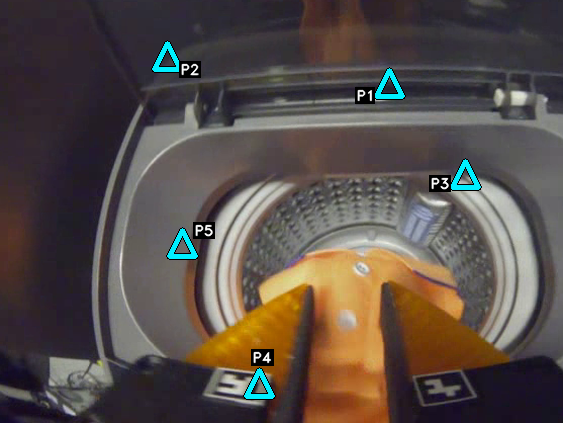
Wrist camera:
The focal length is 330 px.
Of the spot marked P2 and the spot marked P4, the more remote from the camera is the spot marked P2.
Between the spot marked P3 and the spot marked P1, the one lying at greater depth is the spot marked P3.
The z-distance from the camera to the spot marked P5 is 10.0 inches.
